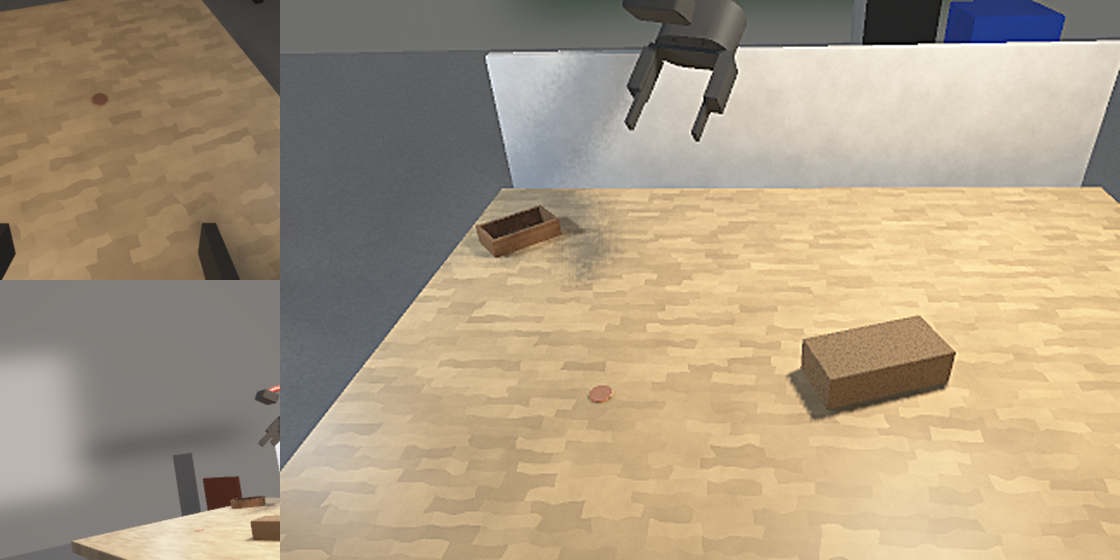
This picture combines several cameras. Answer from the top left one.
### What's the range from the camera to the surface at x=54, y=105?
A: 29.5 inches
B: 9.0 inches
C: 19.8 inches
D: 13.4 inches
D: 13.4 inches

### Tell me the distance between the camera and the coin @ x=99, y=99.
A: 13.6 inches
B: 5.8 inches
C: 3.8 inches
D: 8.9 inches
A: 13.6 inches

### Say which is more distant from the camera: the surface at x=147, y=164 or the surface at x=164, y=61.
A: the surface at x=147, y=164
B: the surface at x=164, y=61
B: the surface at x=164, y=61

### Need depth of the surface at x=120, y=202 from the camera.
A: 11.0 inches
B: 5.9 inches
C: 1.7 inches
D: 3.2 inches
A: 11.0 inches

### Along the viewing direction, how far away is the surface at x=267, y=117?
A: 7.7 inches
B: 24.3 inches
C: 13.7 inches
C: 13.7 inches

